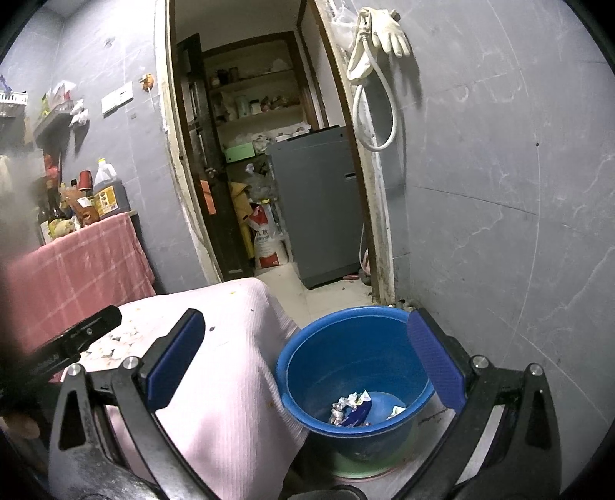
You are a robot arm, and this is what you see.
depth to the spot at pixel (348, 295)	1228 mm
depth of the spot at pixel (162, 250)	814 mm
closer to camera (the spot at pixel (341, 234) vs the spot at pixel (366, 47))	the spot at pixel (366, 47)
range to the spot at pixel (116, 205)	659 mm
